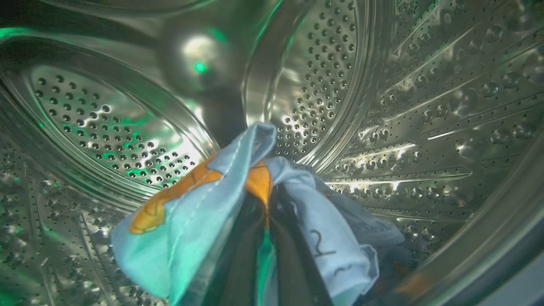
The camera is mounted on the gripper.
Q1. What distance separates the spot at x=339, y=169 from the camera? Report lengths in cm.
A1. 29.0

